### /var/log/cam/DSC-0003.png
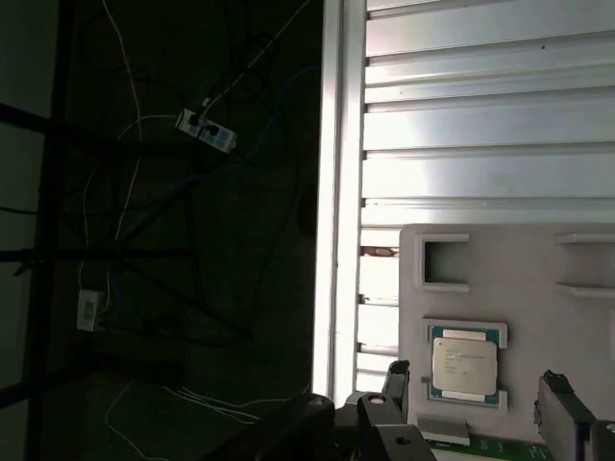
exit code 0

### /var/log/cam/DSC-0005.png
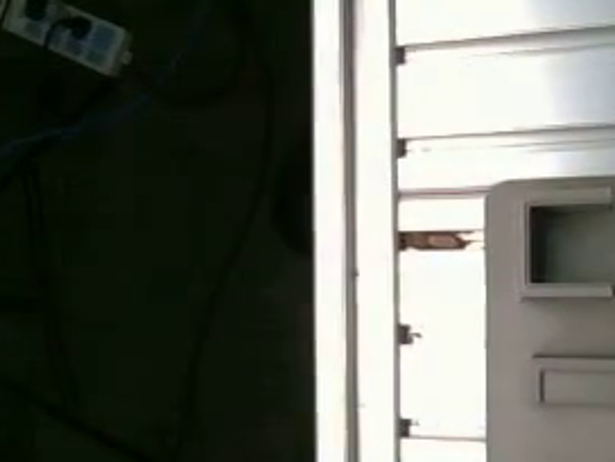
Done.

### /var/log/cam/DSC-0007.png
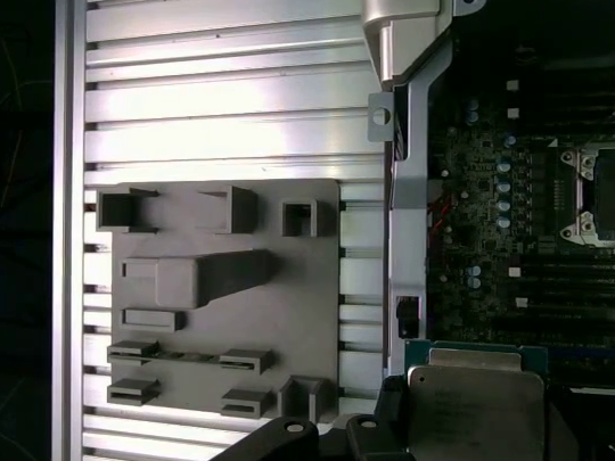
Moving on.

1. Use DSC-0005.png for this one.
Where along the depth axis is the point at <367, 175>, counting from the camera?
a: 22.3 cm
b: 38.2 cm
b
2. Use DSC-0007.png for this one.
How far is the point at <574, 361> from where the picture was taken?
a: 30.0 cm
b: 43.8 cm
a
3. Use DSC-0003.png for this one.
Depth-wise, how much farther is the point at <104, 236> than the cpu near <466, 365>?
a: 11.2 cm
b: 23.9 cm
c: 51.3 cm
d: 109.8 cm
d
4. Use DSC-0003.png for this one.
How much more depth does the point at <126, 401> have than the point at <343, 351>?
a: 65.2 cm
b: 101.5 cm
b
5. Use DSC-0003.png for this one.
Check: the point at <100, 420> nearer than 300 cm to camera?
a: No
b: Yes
b
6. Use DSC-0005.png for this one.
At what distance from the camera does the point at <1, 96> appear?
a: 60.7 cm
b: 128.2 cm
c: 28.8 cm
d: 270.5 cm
b
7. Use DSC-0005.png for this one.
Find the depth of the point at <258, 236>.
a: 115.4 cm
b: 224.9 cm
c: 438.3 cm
a
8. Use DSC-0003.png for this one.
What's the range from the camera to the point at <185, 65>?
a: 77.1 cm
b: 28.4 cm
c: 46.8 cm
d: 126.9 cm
d
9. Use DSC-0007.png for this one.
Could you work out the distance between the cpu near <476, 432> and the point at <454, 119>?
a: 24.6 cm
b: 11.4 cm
a
